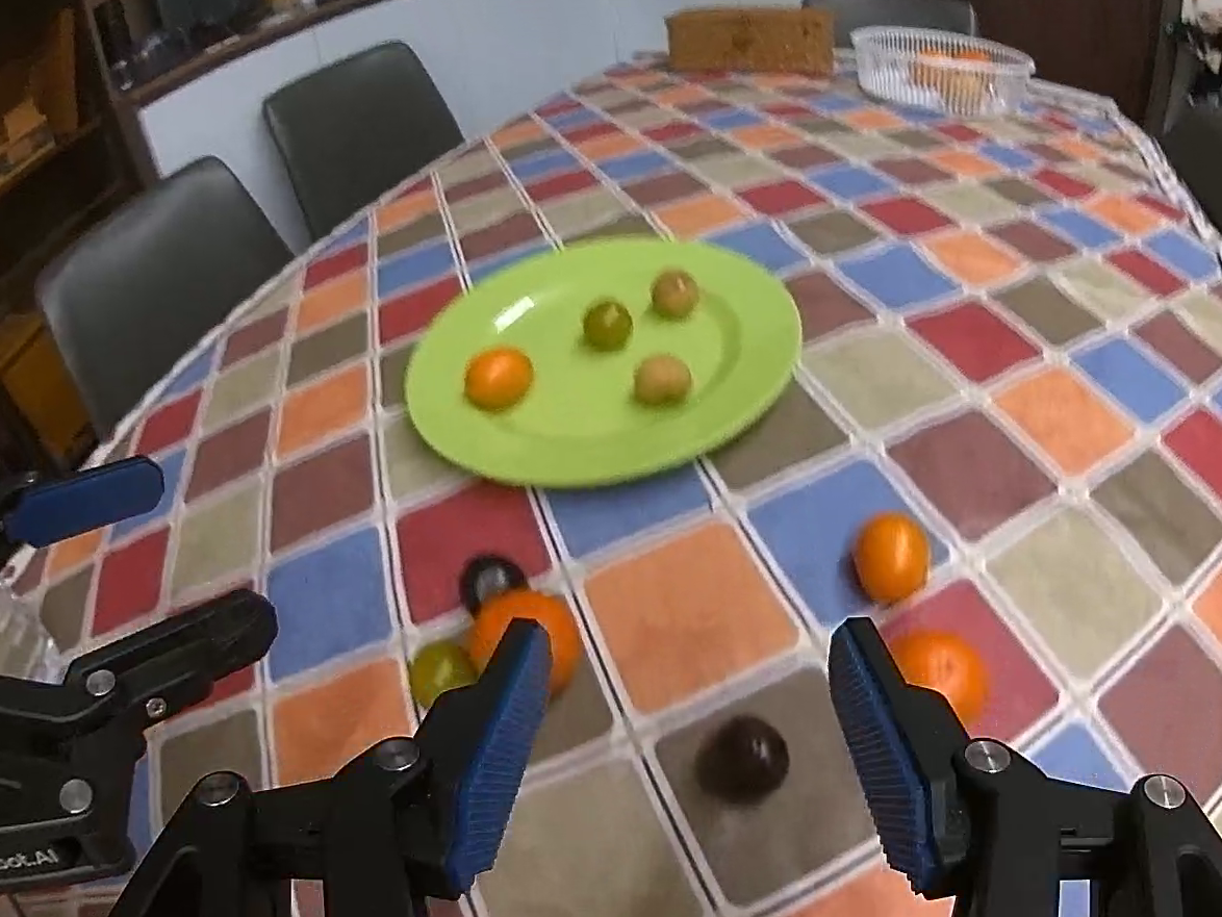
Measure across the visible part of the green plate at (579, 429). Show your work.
Real size ≈ 21.6 cm
Edges: (407, 406), (799, 319)
Size in the image = √((799 - 407)² + (406 - 319)²) = 402 px
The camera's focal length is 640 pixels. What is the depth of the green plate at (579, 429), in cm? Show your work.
Distance = focal length × real size / size in the image = 640 × 21.6 / 402 = 34.4 cm
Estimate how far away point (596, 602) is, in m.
0.25
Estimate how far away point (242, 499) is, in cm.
30.8
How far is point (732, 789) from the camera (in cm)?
18.4
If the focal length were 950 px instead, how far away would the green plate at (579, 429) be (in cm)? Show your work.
Distance = focal length × real size / size in the image = 950 × 21.6 / 402 = 51.0 cm
